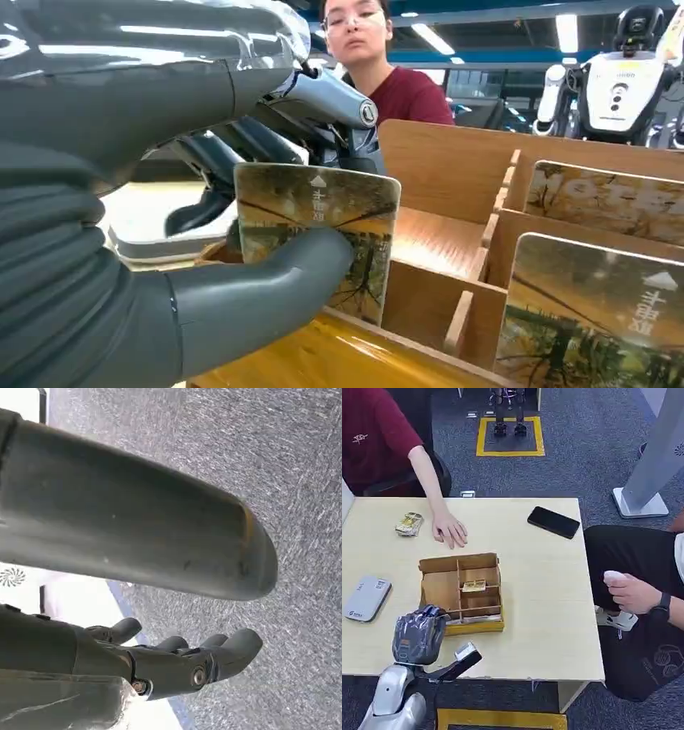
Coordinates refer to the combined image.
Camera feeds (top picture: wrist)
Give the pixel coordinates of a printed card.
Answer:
(322, 218)

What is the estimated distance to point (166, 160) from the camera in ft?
2.120

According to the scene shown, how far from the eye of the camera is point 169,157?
25.60 inches
